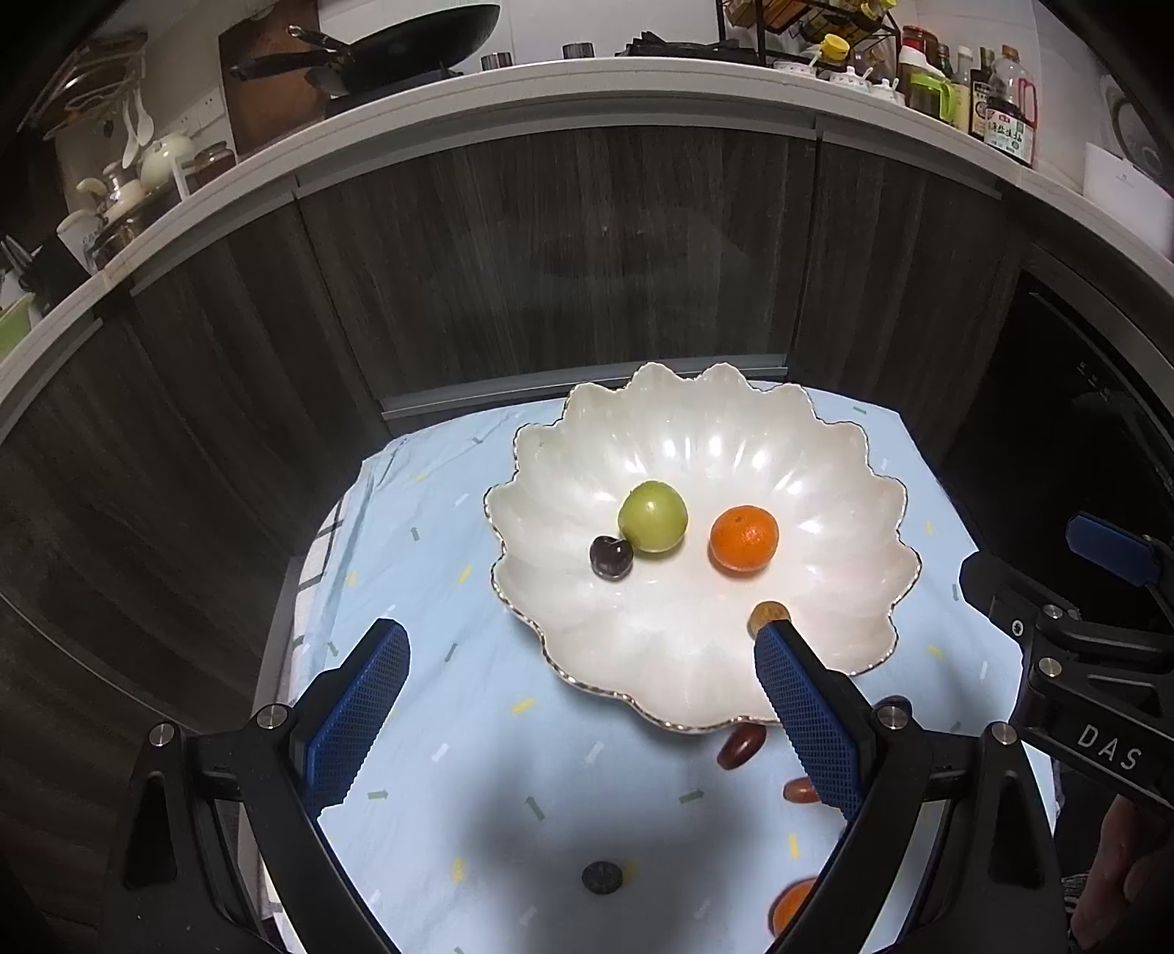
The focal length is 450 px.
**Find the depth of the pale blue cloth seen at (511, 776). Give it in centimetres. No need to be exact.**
Depth: 23 centimetres.

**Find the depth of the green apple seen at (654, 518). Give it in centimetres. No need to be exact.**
Depth: 29 centimetres.

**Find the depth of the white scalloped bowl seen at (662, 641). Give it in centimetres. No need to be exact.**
Depth: 28 centimetres.

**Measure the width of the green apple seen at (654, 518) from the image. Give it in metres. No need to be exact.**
That'd be about 0.05 metres.

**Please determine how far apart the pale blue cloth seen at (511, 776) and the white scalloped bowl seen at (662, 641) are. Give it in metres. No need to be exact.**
Estimated: 0.13 metres.

